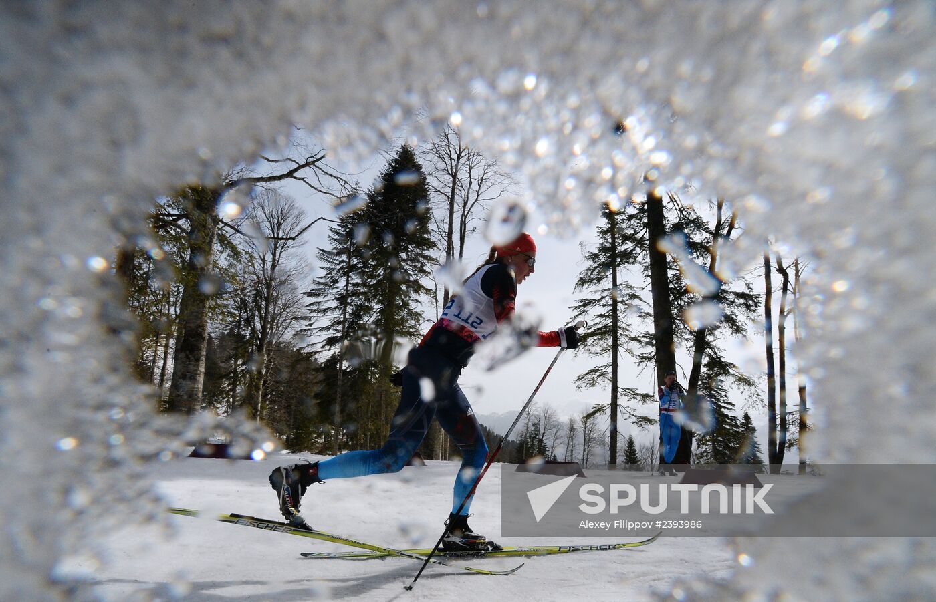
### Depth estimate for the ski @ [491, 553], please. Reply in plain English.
The ski @ [491, 553] is at a depth of 280.9 cm.

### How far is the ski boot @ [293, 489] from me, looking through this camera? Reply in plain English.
The estimated depth of the ski boot @ [293, 489] from the camera is 278.2 cm.

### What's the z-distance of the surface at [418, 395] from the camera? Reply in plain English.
The distance between the lens and the surface at [418, 395] is 279.2 cm.

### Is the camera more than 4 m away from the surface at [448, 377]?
no

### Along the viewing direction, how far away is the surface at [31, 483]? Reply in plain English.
In this image, the depth of the surface at [31, 483] is roughly 100.2 cm.

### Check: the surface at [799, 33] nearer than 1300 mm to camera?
yes

